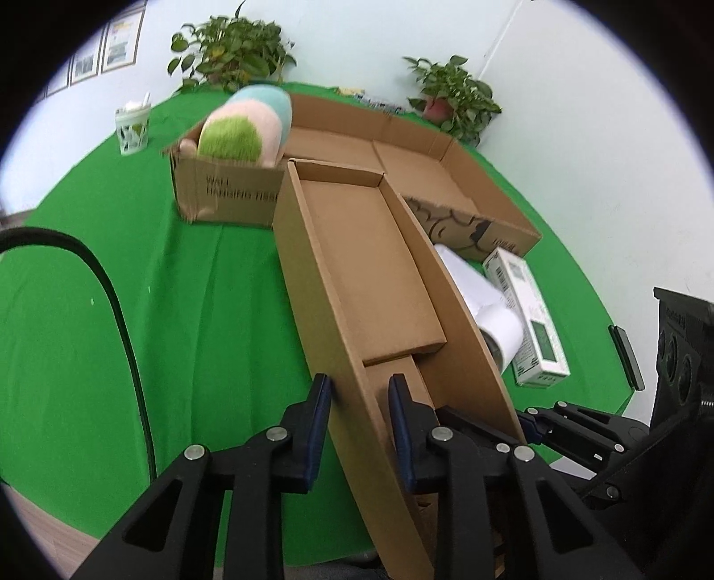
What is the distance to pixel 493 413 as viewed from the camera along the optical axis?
13.6cm

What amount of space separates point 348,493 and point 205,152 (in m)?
0.29

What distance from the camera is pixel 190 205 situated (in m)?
0.21

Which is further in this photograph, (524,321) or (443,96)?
(443,96)

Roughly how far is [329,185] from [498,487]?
222 millimetres

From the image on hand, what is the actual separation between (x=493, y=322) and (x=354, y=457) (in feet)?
0.49

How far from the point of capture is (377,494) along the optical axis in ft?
0.34

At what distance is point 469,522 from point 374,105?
3.696 ft

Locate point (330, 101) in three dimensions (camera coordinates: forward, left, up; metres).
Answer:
(0.416, 0.055, 0.396)

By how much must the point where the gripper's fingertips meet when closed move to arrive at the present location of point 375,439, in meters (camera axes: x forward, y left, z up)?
(-0.029, -0.007, -0.018)

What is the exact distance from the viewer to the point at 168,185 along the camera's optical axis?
252mm

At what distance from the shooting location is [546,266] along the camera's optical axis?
45.5cm

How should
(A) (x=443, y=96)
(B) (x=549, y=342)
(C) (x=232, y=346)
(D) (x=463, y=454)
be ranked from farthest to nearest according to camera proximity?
(A) (x=443, y=96)
(B) (x=549, y=342)
(C) (x=232, y=346)
(D) (x=463, y=454)

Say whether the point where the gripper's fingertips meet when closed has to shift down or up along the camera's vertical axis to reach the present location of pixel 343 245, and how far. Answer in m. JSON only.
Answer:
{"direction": "up", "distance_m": 0.077}

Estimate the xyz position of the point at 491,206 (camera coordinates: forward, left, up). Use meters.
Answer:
(0.427, -0.236, 0.180)

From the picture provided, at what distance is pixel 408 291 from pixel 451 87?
3.695 feet

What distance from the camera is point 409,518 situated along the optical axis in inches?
3.33

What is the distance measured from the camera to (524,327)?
0.25 meters

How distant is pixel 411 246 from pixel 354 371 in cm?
12.0

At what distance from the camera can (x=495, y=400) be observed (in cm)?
13.7

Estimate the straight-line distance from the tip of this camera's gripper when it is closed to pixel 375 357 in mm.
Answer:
23

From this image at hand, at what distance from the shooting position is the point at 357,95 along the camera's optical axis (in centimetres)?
86.2

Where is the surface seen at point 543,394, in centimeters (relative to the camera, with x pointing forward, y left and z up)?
(24.6, -20.7, -9.7)

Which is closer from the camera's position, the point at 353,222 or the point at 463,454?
the point at 463,454

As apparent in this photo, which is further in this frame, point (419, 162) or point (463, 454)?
point (419, 162)

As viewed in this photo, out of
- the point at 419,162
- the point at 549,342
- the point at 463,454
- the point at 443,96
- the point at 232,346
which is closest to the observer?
the point at 463,454

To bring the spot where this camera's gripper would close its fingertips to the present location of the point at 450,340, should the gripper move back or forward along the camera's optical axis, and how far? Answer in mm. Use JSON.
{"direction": "forward", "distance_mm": 38}
